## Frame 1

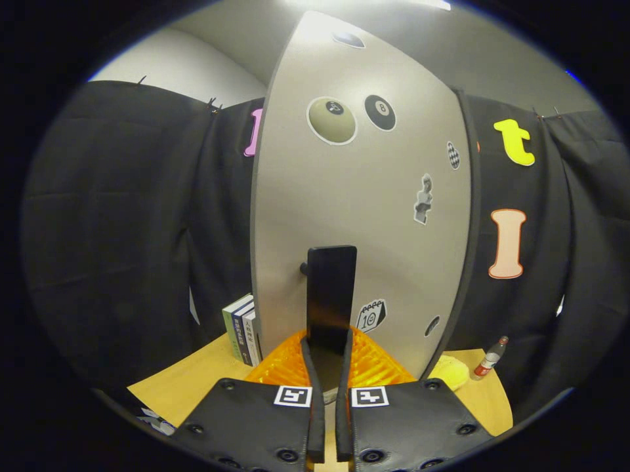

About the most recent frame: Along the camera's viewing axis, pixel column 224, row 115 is 765 millimetres out.
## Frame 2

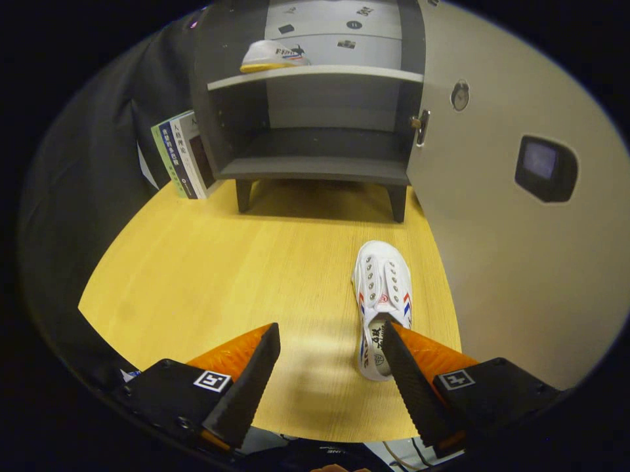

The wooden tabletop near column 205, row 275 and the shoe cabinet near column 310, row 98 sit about 540 millimetres from each other.
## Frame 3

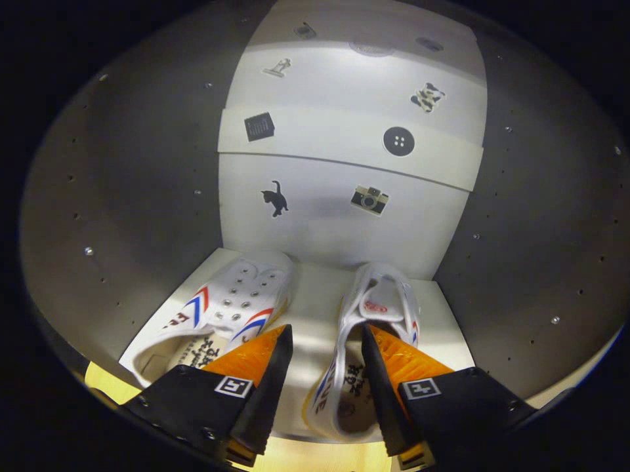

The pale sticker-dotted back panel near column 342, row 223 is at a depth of 266 millimetres.
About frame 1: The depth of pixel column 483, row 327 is 574 millimetres.
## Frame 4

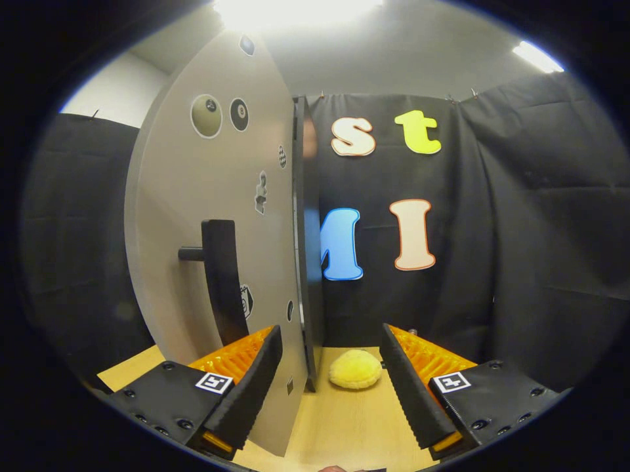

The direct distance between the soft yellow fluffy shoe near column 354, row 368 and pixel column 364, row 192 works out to 700 millimetres.
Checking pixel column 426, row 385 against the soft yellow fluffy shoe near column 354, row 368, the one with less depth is pixel column 426, row 385.
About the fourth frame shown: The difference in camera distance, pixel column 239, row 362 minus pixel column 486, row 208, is -515 millimetres.
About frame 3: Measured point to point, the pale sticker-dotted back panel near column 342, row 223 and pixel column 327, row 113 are 155 millimetres apart.
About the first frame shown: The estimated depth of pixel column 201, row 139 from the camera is 794 millimetres.
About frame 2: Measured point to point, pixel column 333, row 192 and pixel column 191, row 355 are 477 millimetres apart.
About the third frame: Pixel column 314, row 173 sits 242 millimetres from the camera.
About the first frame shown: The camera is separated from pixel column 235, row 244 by 800 millimetres.
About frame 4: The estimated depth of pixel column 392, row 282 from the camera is 743 millimetres.
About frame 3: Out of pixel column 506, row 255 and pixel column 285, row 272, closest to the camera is pixel column 506, row 255.
